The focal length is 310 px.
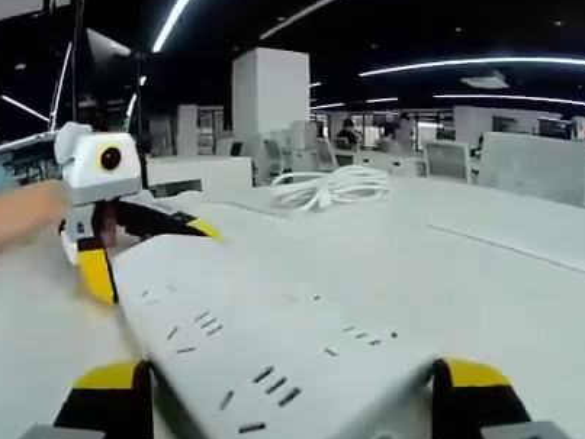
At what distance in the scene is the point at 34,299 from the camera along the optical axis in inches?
6.71

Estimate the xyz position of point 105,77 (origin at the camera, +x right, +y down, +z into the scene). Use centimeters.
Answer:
(-109.9, -85.4, 142.2)

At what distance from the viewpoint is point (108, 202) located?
9.90 inches

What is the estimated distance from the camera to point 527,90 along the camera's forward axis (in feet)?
11.258

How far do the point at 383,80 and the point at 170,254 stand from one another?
552.2 cm

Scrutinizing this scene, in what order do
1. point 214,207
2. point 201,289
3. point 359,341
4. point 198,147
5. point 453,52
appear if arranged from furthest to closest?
point 198,147, point 453,52, point 214,207, point 201,289, point 359,341

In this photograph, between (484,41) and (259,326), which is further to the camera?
(484,41)

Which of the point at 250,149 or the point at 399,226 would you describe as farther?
the point at 250,149

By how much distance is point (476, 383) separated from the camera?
81 mm

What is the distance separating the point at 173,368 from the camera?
110mm

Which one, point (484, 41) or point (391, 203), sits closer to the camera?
point (391, 203)

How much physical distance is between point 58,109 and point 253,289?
0.820 metres

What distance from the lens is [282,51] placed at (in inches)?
160.92

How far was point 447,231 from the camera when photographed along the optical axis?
357 millimetres

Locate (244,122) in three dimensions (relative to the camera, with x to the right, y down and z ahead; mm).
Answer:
(-704, -1441, 4337)

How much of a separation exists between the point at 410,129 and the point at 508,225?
16.178 ft

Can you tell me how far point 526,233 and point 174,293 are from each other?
0.438m

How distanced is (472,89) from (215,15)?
13.426 feet

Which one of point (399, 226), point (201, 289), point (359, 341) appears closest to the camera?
point (359, 341)

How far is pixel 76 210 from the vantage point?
0.224 meters

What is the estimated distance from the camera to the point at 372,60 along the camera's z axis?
4670mm

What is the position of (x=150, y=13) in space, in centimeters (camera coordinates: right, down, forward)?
(-182.3, -269.1, 298.7)

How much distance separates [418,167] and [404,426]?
2704 millimetres
